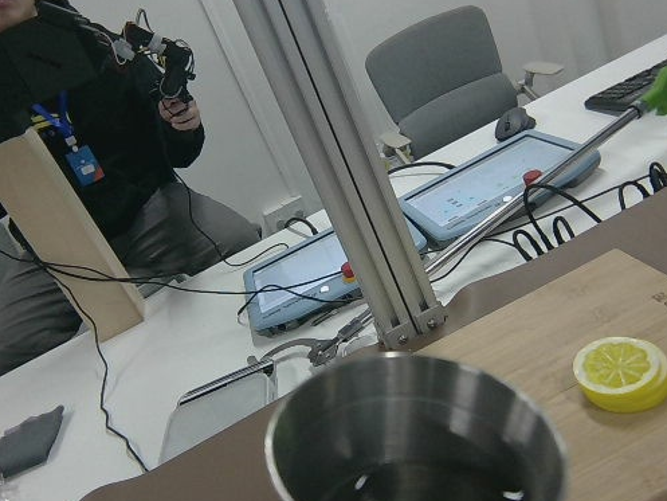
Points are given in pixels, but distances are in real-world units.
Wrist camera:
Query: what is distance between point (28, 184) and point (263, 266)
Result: Approximately 41.8 cm
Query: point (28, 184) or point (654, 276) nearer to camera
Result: Point (654, 276)
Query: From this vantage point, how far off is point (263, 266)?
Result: Approximately 109.5 cm
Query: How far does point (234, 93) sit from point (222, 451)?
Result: Approximately 196.2 cm
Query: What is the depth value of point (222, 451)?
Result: Approximately 58.9 cm
